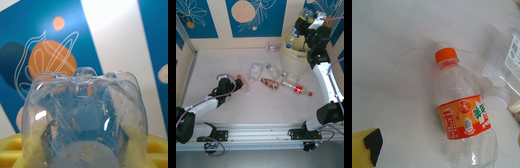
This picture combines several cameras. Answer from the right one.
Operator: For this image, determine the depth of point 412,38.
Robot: Measured from the camera, point 412,38 is 20.6cm away.
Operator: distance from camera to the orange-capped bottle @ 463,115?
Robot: From the viewpoint of this photo, the orange-capped bottle @ 463,115 is 14.6cm away.
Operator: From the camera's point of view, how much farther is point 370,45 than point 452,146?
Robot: Relative to point 452,146, point 370,45 is further back by 2.6cm.
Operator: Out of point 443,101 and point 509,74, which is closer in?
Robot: Measured from the camera, the closer of point 443,101 and point 509,74 is point 443,101.
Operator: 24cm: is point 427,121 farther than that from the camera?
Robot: No.
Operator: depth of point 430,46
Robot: From the lens, point 430,46 is about 21.7cm away.
